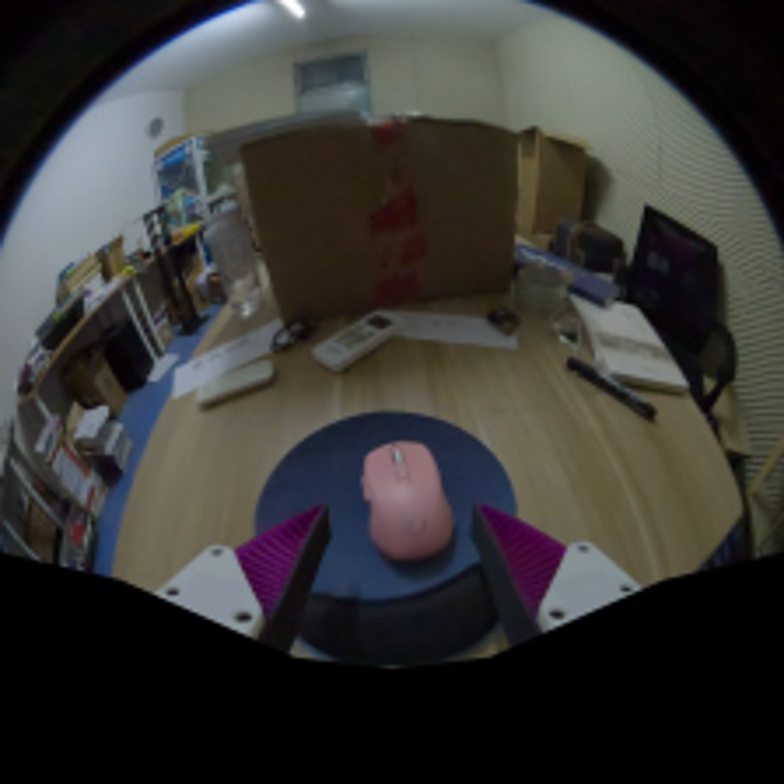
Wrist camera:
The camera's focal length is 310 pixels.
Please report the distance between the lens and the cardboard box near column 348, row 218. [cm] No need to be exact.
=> 38 cm
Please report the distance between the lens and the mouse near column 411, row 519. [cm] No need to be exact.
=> 20 cm
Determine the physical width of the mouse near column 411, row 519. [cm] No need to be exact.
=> 5 cm
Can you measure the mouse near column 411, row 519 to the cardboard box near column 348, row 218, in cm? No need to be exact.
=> 39 cm
